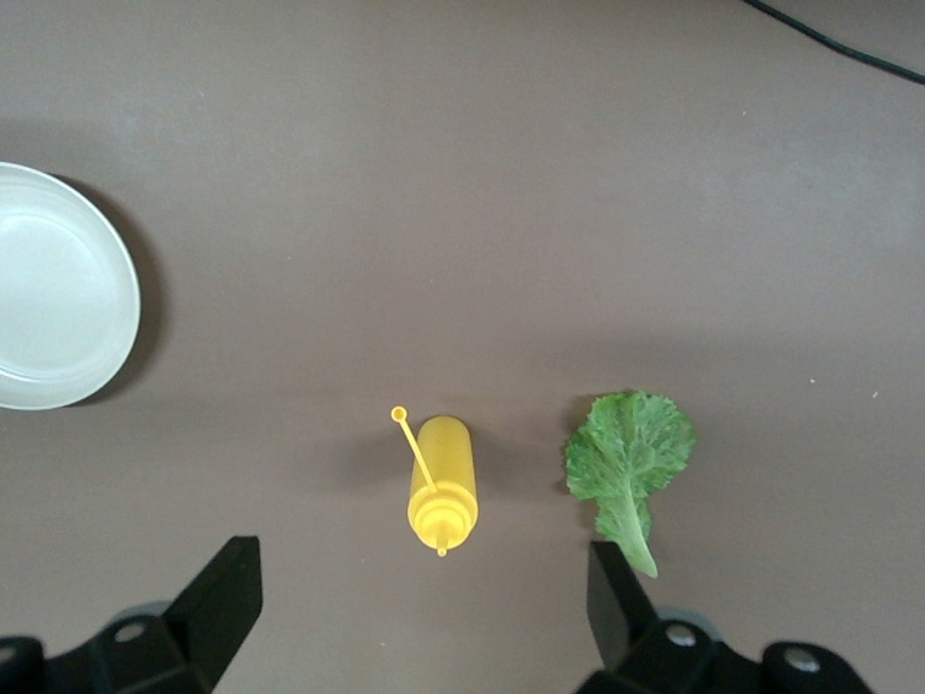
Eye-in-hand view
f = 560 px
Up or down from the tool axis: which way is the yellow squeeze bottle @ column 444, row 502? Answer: Down.
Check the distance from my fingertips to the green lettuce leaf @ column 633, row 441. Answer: ~0.376 meters.
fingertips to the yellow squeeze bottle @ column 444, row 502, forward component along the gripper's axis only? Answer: ~0.195 meters.
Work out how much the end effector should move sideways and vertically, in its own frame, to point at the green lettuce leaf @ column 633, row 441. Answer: Right: 0.165 meters and down: 0.062 meters.
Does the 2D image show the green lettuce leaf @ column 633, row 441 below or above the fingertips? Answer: Above.
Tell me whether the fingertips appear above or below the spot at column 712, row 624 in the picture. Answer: Above.
